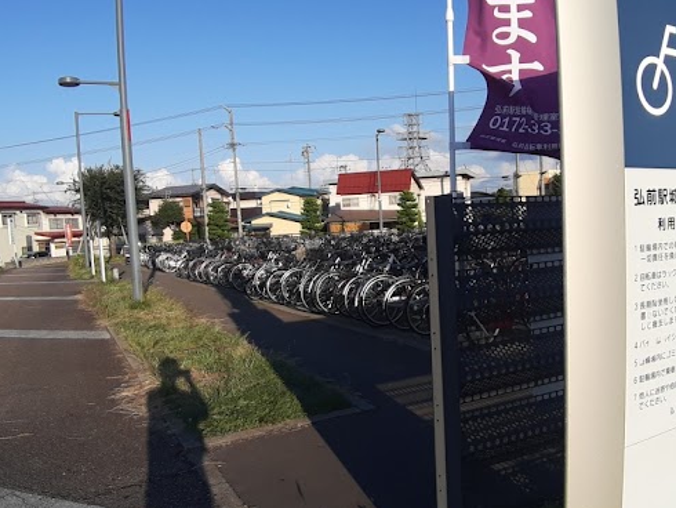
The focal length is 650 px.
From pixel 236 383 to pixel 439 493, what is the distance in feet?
12.4

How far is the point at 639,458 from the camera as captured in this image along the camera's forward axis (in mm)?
2002

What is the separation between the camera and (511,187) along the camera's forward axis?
191 feet

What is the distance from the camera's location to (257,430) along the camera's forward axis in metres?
4.87

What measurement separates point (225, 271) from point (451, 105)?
480 inches

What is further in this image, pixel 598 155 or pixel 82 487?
pixel 82 487

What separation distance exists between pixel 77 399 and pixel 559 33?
5824mm

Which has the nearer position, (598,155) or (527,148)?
(598,155)

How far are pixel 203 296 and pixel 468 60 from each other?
1147 centimetres

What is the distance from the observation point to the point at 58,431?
5.23 meters

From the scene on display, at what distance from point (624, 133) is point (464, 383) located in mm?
1126

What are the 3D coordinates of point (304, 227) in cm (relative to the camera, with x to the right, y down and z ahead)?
(-257, -203, 4957)

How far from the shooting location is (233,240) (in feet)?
66.2

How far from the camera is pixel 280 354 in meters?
7.70

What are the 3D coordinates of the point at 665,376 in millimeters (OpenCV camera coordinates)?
(1020, 381, 2049)

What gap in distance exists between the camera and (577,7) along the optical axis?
1.80 metres

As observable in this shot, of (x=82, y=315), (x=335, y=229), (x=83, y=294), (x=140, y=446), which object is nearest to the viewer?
(x=140, y=446)

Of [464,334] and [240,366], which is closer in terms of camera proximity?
[464,334]

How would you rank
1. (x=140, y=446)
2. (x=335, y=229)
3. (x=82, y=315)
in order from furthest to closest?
(x=335, y=229) > (x=82, y=315) > (x=140, y=446)

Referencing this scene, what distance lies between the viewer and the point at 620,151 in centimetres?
187

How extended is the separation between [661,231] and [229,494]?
2806 mm

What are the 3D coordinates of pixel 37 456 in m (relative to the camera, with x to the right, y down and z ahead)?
(-2.15, 1.45, 4.65)

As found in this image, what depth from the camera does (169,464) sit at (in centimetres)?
435
